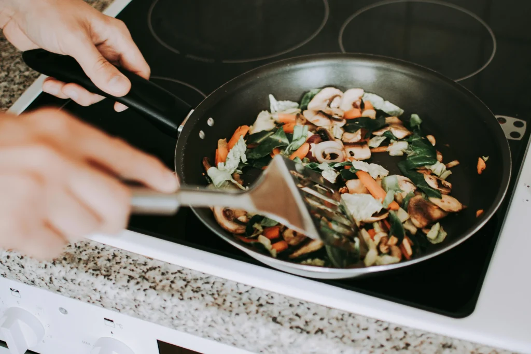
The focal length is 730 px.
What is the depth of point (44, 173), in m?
0.479
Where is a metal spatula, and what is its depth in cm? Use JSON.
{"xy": [269, 201], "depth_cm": 54.8}
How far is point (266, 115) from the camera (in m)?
0.676
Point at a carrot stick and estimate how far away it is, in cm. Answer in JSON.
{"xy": [375, 188], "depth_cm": 60.6}
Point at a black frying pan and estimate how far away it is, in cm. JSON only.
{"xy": [320, 71], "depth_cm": 68.1}
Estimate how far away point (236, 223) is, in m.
0.584
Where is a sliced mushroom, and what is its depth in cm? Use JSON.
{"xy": [423, 212], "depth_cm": 59.0}
